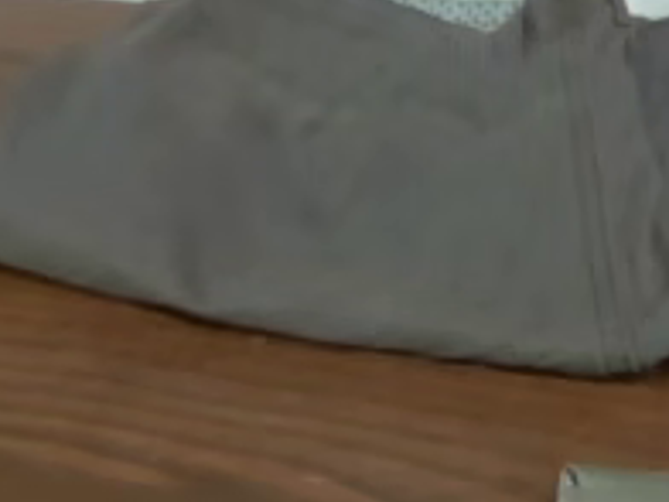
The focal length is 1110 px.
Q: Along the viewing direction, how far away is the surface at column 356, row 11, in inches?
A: approx. 21.6 in
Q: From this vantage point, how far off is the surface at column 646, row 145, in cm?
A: approx. 42.7 cm
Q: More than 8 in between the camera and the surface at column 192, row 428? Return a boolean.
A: true
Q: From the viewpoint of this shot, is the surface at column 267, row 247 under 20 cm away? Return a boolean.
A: false
